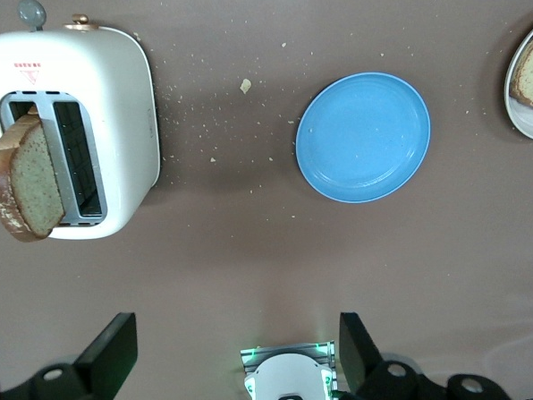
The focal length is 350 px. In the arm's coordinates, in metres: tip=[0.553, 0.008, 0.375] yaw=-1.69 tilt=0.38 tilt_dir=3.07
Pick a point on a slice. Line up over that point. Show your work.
Slice: pixel (21, 182)
Spot straight below the gripper: (247, 114)
Offset right in the image ≈ -0.200 m
Offset up in the image ≈ 0.001 m
Image right, in the arm's axes = (cos(yaw), sin(yaw)) = (cos(-1.69), sin(-1.69)) = (-0.119, -0.993)
Image up, in the arm's axes = (-sin(yaw), cos(yaw)) = (0.993, -0.119)
Move = offset right * image right + offset up * image up = -0.200 * (-0.119, -0.993) + 0.001 * (0.993, -0.119) = (0.025, 0.198) m
Goal = tip + move = (0.553, 0.008) + (0.025, 0.198) = (0.578, 0.206) m
Length of the move = sqrt(0.025^2 + 0.198^2) = 0.200 m
Lined up to begin with (within 0.02 m)? 0.200 >= 0.02, so no
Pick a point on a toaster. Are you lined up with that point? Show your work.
Toaster: pixel (84, 73)
Spot straight below the gripper: (247, 114)
Offset right in the image ≈ -0.149 m
Offset up in the image ≈ 0.084 m
Image right, in the arm's axes = (cos(yaw), sin(yaw)) = (cos(-1.69), sin(-1.69)) = (-0.119, -0.993)
Image up, in the arm's axes = (-sin(yaw), cos(yaw)) = (0.993, -0.119)
Move = offset right * image right + offset up * image up = -0.149 * (-0.119, -0.993) + 0.084 * (0.993, -0.119) = (0.101, 0.138) m
Goal = tip + move = (0.553, 0.008) + (0.101, 0.138) = (0.654, 0.146) m
Length of the move = sqrt(0.101^2 + 0.138^2) = 0.171 m
Lined up (within 0.02 m)? 0.171 >= 0.02, so no
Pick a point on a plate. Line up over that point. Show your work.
Plate: pixel (362, 140)
Spot straight below the gripper: (247, 114)
Offset right in the image ≈ 0.171 m
Offset up in the image ≈ -0.044 m
Image right, in the arm's axes = (cos(yaw), sin(yaw)) = (cos(-1.69), sin(-1.69)) = (-0.119, -0.993)
Image up, in the arm's axes = (-sin(yaw), cos(yaw)) = (0.993, -0.119)
Move = offset right * image right + offset up * image up = 0.171 * (-0.119, -0.993) + (-0.044) * (0.993, -0.119) = (-0.064, -0.165) m
Goal = tip + move = (0.553, 0.008) + (-0.064, -0.165) = (0.489, -0.157) m
Length of the move = sqrt((-0.064)^2 + (-0.165)^2) = 0.177 m
Lined up to begin with (within 0.02 m)? 0.177 >= 0.02, so no
